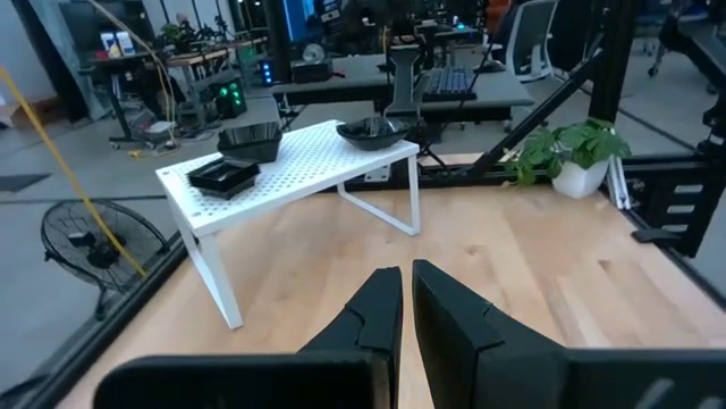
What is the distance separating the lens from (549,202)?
65.3 cm

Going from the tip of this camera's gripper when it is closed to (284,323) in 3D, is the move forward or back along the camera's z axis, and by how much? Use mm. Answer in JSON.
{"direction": "forward", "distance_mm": 350}

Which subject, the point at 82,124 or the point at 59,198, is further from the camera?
the point at 82,124

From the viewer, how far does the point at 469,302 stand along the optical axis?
75 millimetres

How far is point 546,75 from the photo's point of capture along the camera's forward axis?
11.246 ft

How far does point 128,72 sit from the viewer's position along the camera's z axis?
389.1 centimetres

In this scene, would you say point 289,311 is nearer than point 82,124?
Yes

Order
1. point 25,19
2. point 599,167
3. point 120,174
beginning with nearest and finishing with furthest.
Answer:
point 599,167
point 120,174
point 25,19

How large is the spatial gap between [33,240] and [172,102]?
231.3cm

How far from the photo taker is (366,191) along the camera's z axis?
0.764 meters

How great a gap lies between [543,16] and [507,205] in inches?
126.68

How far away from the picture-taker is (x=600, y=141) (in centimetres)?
58.7

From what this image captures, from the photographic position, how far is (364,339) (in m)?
0.062

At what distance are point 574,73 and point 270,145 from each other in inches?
21.35

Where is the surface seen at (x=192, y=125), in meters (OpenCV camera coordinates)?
(-2.102, -1.000, 4.425)

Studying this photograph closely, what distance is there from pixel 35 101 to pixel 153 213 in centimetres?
363.4

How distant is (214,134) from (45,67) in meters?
2.586

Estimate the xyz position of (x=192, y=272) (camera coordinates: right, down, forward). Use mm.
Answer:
(-272, 100, 574)

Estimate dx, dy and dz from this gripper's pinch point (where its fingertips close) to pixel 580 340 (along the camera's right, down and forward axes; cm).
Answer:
(22.1, 12.3, 28.4)

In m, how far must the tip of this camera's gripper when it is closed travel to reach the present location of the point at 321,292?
0.413

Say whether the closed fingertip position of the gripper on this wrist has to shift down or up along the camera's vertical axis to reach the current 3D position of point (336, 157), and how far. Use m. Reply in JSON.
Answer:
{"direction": "up", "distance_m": 0.091}

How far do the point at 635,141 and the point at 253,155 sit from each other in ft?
10.457

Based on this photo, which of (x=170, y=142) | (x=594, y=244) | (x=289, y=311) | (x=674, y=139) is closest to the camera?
(x=289, y=311)

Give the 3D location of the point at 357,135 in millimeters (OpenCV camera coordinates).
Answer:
(-11, -102, 517)

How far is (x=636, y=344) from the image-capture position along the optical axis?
1.248 ft

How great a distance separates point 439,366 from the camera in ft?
0.254

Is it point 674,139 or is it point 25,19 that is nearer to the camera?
point 674,139
